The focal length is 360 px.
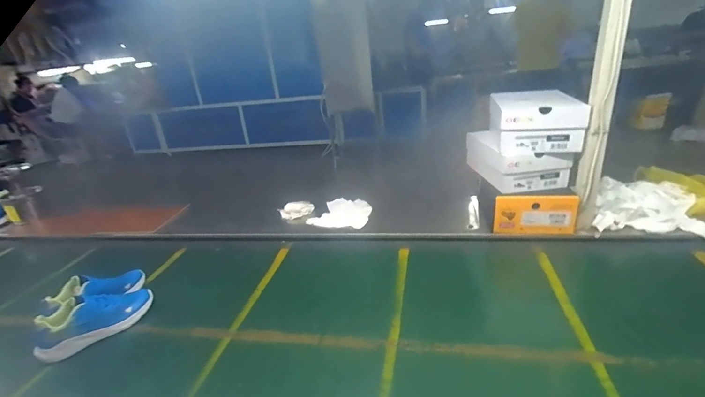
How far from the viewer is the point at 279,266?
102.7 centimetres

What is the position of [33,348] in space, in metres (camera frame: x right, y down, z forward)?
(-0.650, 0.306, 0.739)

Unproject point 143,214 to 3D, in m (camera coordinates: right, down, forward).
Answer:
(-0.737, 0.055, 1.278)

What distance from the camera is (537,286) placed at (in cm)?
91.7

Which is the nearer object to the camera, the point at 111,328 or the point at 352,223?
the point at 111,328

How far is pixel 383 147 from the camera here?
1633mm

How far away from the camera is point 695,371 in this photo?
58.0cm

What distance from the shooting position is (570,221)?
94.1 cm

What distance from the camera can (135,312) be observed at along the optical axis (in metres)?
0.832

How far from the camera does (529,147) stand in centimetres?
92.0

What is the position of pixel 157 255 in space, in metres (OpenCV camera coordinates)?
(-0.653, 0.192, 1.216)

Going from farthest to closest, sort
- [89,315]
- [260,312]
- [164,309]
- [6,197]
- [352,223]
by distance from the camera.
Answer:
1. [6,197]
2. [352,223]
3. [260,312]
4. [164,309]
5. [89,315]

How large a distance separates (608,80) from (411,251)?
1.998 feet

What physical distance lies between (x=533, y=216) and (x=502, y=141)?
0.699ft

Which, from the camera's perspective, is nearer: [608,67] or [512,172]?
[608,67]

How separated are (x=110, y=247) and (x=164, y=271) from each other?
31.7 centimetres

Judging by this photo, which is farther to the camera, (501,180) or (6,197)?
(6,197)

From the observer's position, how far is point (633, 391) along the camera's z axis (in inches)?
24.43

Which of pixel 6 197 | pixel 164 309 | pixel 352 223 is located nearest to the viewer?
pixel 164 309

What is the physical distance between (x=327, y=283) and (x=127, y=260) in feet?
2.280

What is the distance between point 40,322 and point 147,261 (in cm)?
45.5

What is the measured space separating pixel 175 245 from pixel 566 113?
1230 mm

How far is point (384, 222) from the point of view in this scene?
1527mm
